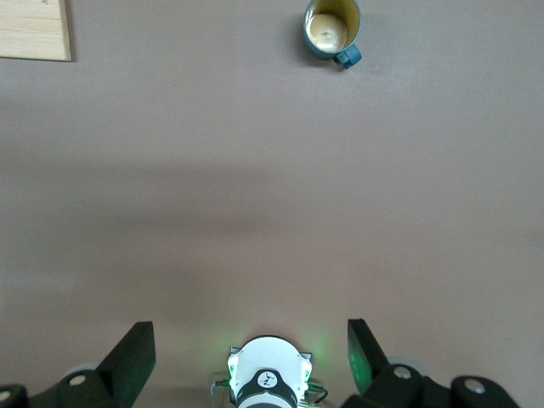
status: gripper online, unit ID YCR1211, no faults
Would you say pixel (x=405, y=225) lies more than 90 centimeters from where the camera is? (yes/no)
No.
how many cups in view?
One cup.
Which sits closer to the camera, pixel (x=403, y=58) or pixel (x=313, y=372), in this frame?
Pixel (x=403, y=58).
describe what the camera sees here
A blue mug with a pale interior and the corner of a light wooden piece lie at the top of a plain grey-beige surface, with black gripper fingers and a white device with green lights at the bottom.
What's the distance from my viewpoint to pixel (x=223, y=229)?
About 66.3 centimeters.
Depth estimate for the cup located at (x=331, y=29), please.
About 54.9 centimeters.
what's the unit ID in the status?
YCR1211
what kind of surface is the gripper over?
A plain, smooth grey-beige surface.
